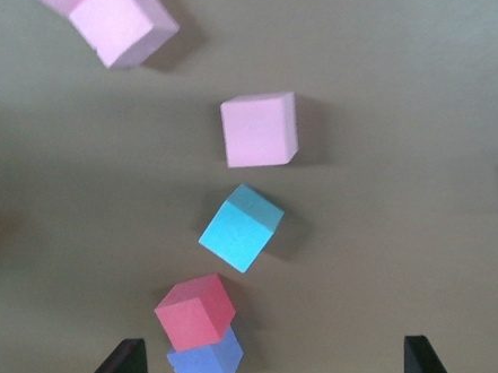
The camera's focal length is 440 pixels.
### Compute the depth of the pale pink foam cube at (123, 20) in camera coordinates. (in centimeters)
Around 40.4 centimeters.

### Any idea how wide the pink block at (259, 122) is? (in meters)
Close to 0.069 meters.

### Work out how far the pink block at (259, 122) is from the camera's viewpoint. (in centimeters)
Approximately 41.0 centimeters.

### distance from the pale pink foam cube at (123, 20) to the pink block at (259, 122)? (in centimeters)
About 15.8 centimeters, straight-line.

